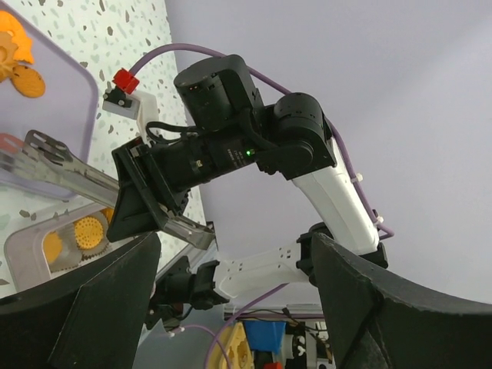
As pictured, are the gripper fingers to the left or the right of the orange cookie at pixel <28, 81>?

right

With respect to the image's vertical axis, is the round dotted cookie at pixel <89, 231> displaced down or up from the lilac tray at pixel <64, 113>?

down

Assuming the gripper stays put, which way should the lilac tray at pixel <64, 113> be moved to align with it? Answer left or right.

right

which way to slide the round dotted cookie at pixel <89, 231> so it lines up with the gripper, left or right in the photo?

right

Moving the gripper 40 centimetres ahead, are its fingertips carried past the round dotted cookie at pixel <89, 231>? Yes or no?

Yes.

Image-space vertical direction of the orange cookie at pixel <28, 81> relative to the round dotted cookie at pixel <89, 231>: up or down?

up

